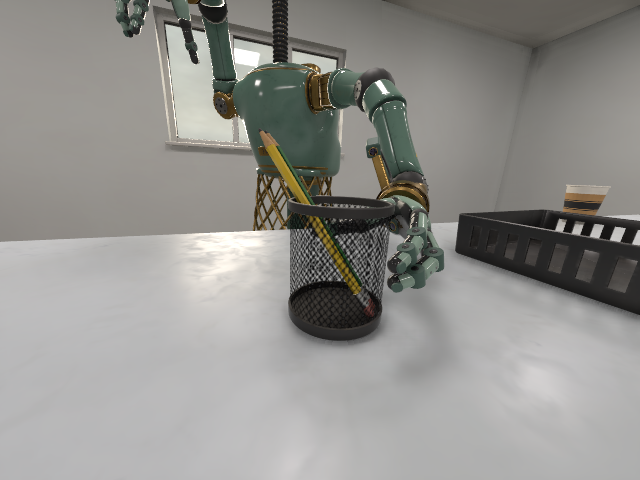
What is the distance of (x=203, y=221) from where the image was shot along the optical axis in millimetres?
2560

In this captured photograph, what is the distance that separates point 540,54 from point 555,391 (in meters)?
5.083

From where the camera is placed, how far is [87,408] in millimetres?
119

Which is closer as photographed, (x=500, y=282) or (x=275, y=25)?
(x=500, y=282)

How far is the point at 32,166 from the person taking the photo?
2.006 meters

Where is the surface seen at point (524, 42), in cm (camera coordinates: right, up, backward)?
(280.5, 270.9, -323.8)

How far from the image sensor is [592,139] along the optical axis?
2869mm

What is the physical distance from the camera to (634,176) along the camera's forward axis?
2.584 m

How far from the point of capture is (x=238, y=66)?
12.277 feet

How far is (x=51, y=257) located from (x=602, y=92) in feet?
15.591

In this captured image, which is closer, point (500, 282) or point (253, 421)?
point (253, 421)

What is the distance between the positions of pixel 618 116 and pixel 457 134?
62.20 inches

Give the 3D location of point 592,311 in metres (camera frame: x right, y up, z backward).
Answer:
(0.262, -0.069, -0.227)

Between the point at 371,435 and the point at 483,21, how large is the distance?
4.315 m

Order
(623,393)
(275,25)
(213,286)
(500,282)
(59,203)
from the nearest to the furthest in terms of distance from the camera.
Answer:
(623,393) < (213,286) < (500,282) < (275,25) < (59,203)

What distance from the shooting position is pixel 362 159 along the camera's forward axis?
297.6 centimetres

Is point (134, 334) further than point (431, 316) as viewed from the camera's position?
No

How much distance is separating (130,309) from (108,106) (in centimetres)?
279.4

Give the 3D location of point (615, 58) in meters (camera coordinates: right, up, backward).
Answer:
(3.334, 2.048, -2.663)

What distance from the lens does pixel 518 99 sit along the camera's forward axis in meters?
3.543

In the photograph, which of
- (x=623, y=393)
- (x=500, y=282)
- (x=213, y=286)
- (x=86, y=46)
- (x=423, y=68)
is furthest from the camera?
(x=423, y=68)

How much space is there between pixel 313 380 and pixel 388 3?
3.706 metres

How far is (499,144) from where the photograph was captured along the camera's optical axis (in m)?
3.656
